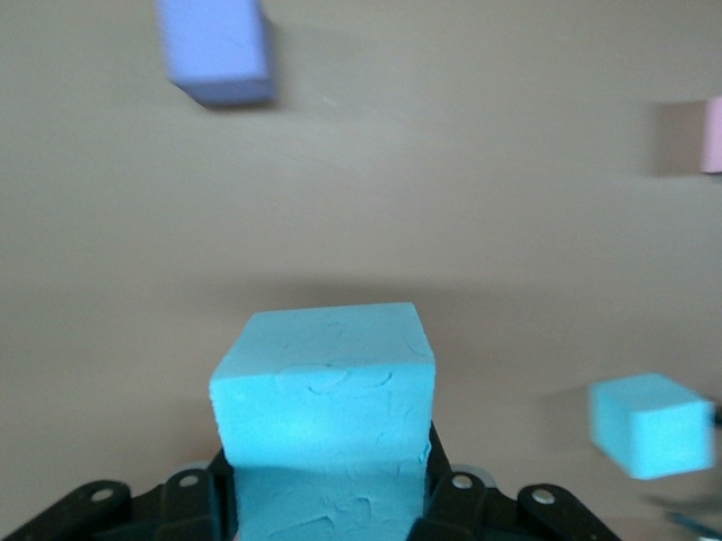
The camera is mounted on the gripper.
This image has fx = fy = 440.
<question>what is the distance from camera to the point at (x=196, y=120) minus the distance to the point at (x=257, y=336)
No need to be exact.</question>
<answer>188 mm.</answer>
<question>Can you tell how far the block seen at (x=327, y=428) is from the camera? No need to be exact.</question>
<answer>121 mm.</answer>
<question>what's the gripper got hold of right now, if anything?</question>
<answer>a light blue block</answer>
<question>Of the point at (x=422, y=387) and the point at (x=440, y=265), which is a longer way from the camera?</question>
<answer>The point at (x=440, y=265).</answer>
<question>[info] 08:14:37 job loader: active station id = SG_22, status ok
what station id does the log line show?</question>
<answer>SG_22</answer>
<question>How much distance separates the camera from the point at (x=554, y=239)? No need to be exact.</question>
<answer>371 mm.</answer>
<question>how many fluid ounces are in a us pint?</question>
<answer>there are 16 us fluid ounces in a us pint.</answer>
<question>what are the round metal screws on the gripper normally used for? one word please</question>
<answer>fastening</answer>
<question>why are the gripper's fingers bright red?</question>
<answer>they're not red, they're black</answer>
